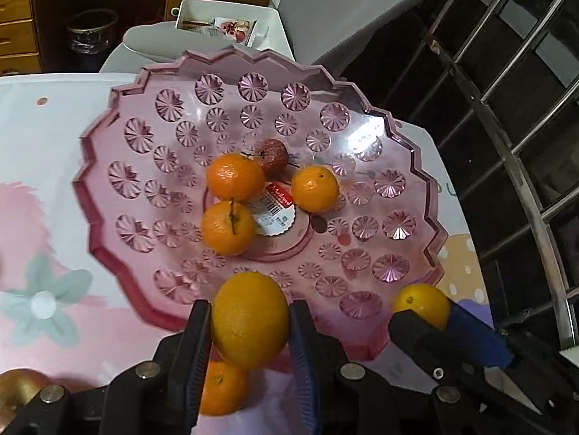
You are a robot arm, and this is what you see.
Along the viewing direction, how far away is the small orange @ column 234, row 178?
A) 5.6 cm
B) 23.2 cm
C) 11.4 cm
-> B)
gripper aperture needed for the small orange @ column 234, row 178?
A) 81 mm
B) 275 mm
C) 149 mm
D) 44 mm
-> D)
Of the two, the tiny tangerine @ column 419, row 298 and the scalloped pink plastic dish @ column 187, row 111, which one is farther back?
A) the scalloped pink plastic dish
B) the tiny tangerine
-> A)
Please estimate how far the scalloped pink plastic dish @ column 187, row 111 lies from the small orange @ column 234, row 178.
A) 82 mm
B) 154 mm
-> A)
